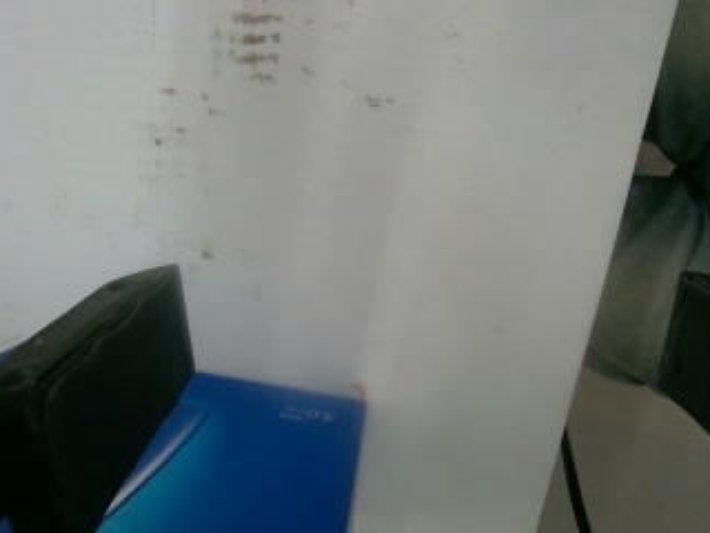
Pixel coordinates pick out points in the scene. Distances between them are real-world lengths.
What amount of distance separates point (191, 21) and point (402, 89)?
0.429 ft

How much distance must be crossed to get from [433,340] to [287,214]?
12.7 centimetres

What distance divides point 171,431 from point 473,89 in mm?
259

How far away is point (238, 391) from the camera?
12.71 inches

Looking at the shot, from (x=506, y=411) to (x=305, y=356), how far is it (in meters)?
0.144

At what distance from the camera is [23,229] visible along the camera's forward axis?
0.328 metres

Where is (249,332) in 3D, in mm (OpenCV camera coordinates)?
(-71, 44, 330)

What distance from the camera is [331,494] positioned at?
239mm

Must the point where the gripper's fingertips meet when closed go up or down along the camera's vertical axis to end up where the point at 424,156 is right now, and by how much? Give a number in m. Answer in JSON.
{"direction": "up", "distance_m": 0.075}

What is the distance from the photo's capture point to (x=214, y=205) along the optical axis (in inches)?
12.29

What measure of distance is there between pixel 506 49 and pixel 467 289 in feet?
0.478

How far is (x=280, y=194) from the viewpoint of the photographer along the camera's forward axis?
0.306 meters

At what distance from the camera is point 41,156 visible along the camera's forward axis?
316 mm

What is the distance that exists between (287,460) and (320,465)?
0.018m

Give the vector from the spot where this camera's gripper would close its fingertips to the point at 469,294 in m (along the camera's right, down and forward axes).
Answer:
(0.059, 0.010, 0.197)

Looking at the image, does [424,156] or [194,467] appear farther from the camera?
[424,156]

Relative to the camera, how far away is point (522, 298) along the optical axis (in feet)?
1.008

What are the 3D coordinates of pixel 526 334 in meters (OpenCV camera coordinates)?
(0.113, 0.045, 0.312)

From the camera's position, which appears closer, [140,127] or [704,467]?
[140,127]

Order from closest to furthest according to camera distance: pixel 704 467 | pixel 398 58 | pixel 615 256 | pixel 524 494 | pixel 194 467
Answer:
1. pixel 194 467
2. pixel 398 58
3. pixel 524 494
4. pixel 615 256
5. pixel 704 467

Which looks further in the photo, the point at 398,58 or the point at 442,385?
the point at 442,385

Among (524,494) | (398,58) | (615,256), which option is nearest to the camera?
(398,58)

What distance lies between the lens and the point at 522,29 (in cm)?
27.2

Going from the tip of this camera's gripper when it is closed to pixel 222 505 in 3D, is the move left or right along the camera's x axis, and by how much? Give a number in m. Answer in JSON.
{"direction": "left", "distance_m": 0.075}

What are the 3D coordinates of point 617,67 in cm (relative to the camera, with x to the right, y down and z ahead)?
(15.3, -11.5, 27.1)

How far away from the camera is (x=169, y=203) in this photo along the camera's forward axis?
1.033 feet

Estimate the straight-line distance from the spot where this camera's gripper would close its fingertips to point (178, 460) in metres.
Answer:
0.191
